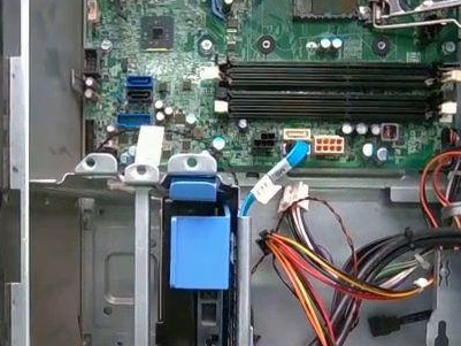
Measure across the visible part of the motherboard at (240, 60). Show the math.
Real size ≈ 23.9 cm
Edge pixels: (85, 60), (455, 60)
Size in the image = 455 − 85 = 370 px
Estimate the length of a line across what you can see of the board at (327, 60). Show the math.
Real size ≈ 23.2 cm
Edge pixels: (94, 60), (454, 60)
Size in the image = 454 − 94 = 360 px
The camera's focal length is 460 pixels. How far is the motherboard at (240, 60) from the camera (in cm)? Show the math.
Distance from the camera = focal length × real size / size in the image = 460 × 23.9 / 370 = 29.7 cm
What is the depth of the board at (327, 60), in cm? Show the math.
Distance from the camera = focal length × real size / size in the image = 460 × 23.2 / 360 = 29.6 cm
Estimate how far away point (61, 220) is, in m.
0.269
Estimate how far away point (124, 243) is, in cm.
31.7
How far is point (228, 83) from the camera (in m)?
0.287
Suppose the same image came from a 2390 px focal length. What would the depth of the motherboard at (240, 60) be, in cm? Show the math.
Distance from the camera = focal length × real size / size in the image = 2390 × 23.9 / 370 = 154.4 cm
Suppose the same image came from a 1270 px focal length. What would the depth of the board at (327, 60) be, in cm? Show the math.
Distance from the camera = focal length × real size / size in the image = 1270 × 23.2 / 360 = 81.8 cm
